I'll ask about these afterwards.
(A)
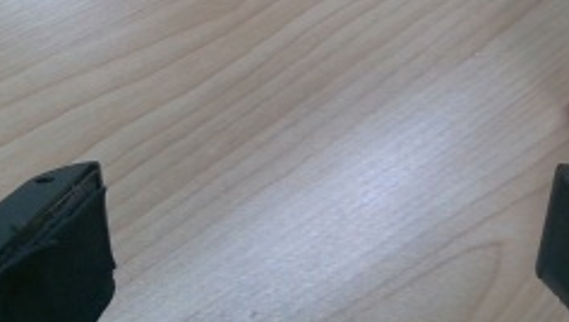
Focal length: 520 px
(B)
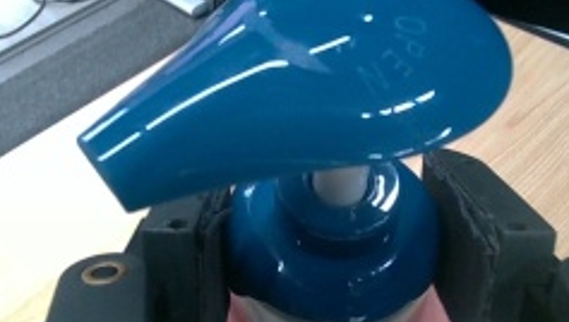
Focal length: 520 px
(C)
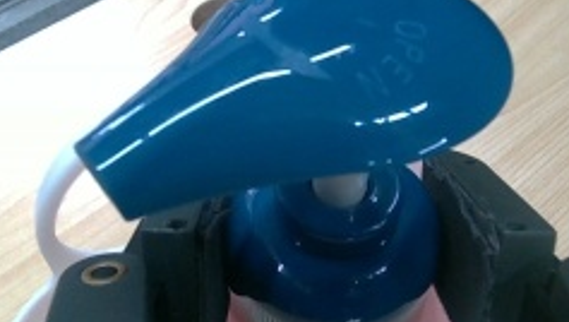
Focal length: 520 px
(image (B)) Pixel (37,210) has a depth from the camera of 14.4 inches.
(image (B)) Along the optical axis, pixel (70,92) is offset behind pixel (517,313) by 55.6 inches.
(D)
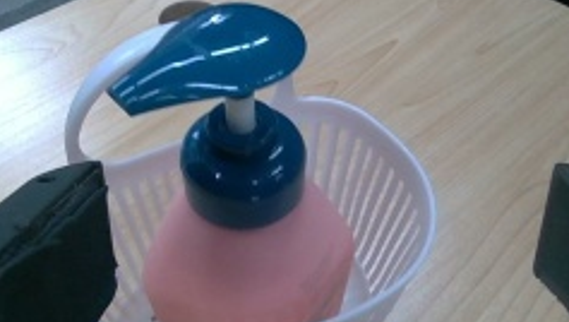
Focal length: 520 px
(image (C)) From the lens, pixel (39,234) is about 4.9 inches away.
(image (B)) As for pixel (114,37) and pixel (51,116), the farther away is pixel (114,37).
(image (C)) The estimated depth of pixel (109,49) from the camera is 14.0 inches.
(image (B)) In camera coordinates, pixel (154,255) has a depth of 2.8 inches.
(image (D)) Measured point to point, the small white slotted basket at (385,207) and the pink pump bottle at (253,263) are 3.2 inches apart.
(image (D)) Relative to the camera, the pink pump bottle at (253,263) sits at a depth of 6.3 inches.
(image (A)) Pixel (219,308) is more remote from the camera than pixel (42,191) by 1.9 inches.
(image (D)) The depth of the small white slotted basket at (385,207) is 8.7 inches.
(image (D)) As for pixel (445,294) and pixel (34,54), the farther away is pixel (34,54).
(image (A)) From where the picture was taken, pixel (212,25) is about 7.4 inches away.
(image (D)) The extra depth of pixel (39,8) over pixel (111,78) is 54.9 inches.
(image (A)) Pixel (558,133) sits 6.5 inches from the camera.
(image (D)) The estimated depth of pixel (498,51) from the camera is 16.0 inches.
